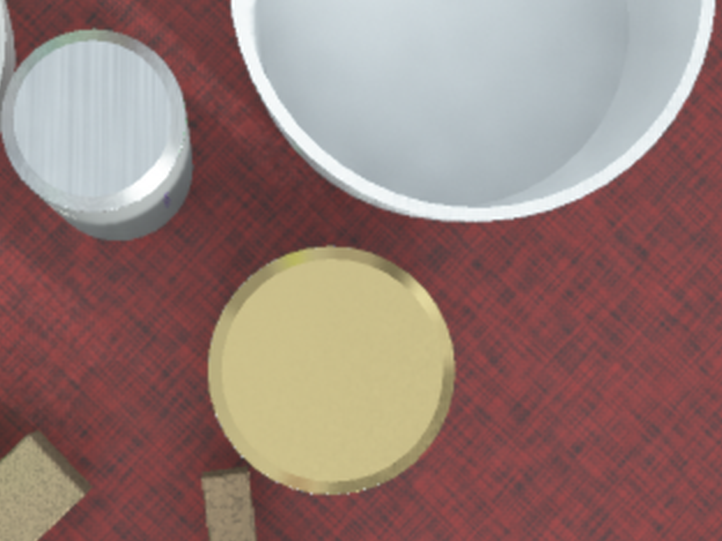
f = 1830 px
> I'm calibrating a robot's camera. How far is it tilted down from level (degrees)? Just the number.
85
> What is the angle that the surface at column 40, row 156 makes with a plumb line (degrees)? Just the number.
89
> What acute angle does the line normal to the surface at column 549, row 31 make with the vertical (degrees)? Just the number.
0
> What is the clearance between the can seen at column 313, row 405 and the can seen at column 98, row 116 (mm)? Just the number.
37
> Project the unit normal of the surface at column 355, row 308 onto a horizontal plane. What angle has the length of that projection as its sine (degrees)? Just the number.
0
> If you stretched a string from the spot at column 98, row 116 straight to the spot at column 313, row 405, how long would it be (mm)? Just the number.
107
